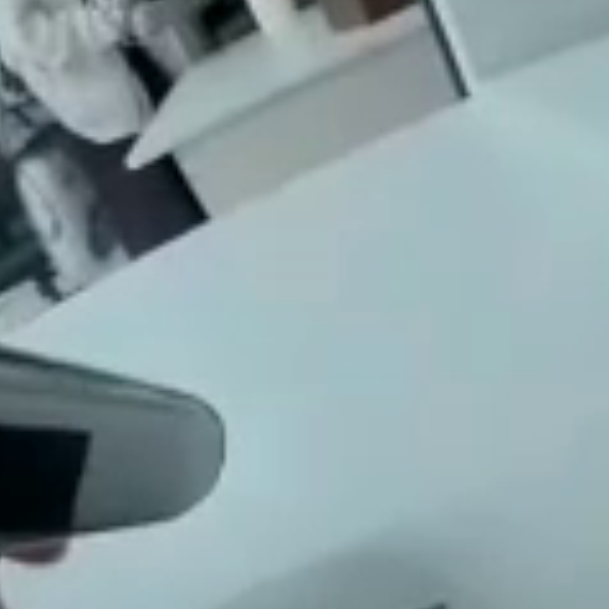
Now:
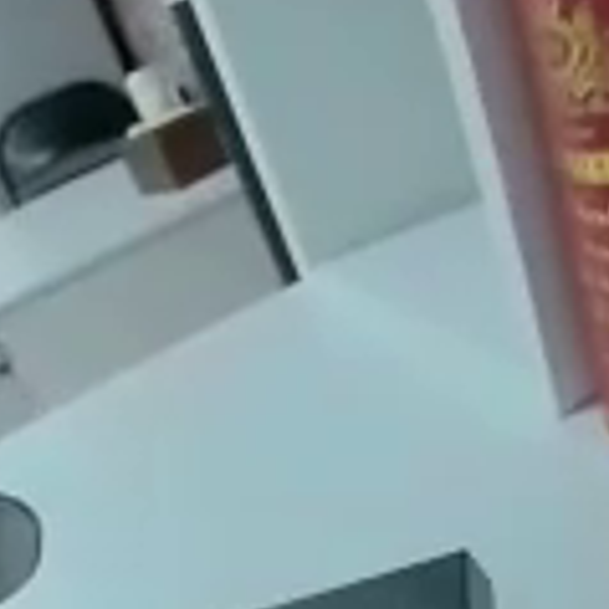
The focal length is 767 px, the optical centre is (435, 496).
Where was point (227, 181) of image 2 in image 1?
[416, 13]
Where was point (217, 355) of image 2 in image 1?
[367, 175]
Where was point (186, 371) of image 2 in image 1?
[334, 190]
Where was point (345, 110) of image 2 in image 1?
out of view
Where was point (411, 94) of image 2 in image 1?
out of view
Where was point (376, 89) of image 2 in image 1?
out of view
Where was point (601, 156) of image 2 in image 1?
out of view
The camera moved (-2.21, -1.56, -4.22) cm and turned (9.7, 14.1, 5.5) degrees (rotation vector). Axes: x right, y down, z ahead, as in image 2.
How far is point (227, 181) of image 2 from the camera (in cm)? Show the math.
Same point in image 1: (416, 13)
Lens distortion: too large to triangulate
Depth ≈ 108.2 cm
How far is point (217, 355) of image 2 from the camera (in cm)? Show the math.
Same point in image 1: (367, 175)
Lens distortion: too large to triangulate
Depth ≈ 46.2 cm
